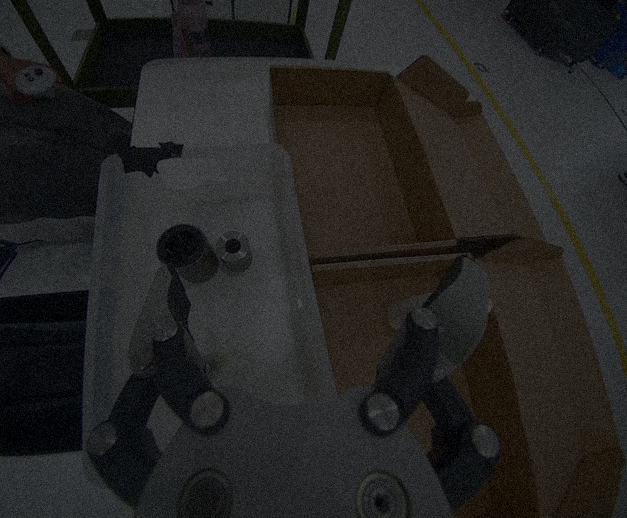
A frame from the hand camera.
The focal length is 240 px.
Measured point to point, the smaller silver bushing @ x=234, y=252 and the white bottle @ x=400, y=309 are 218 millimeters apart.
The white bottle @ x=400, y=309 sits 287 millimeters from the camera.
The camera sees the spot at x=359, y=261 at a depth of 267 millimeters.
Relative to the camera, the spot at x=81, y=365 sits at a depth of 507 millimeters.
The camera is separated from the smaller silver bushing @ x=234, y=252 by 291 millimeters.
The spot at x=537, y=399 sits 259 millimeters from the camera.
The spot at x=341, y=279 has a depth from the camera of 303 millimeters.
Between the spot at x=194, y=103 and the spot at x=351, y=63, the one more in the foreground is the spot at x=194, y=103.
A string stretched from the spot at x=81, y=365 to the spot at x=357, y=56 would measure 1981 millimeters.
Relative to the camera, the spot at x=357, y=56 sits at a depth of 1453 millimeters.
